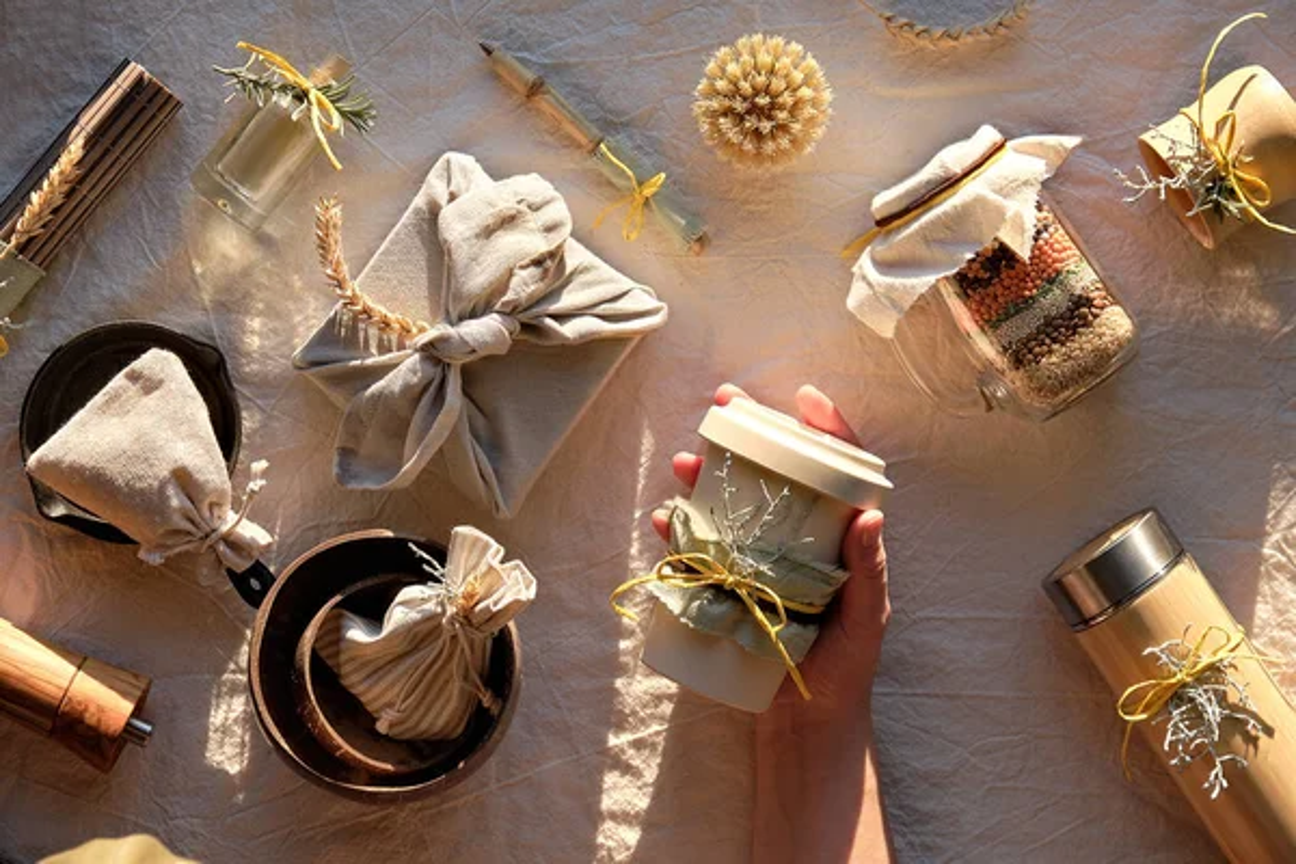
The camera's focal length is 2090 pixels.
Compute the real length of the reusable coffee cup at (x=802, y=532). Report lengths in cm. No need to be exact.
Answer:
The object referred to as the reusable coffee cup at (x=802, y=532) is roughly 13 cm long.
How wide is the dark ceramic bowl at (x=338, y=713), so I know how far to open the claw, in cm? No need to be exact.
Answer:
The span of the dark ceramic bowl at (x=338, y=713) from edge to edge is 12 cm.
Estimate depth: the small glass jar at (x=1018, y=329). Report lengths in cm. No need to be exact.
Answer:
The camera is separated from the small glass jar at (x=1018, y=329) by 96 cm.
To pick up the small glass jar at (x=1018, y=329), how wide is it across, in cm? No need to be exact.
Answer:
The small glass jar at (x=1018, y=329) is approximately 10 cm in width.
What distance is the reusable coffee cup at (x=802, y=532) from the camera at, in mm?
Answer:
The camera is separated from the reusable coffee cup at (x=802, y=532) by 935 mm.
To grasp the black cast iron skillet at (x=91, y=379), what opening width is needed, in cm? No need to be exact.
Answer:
From the image, the width of the black cast iron skillet at (x=91, y=379) is estimated at 11 cm.
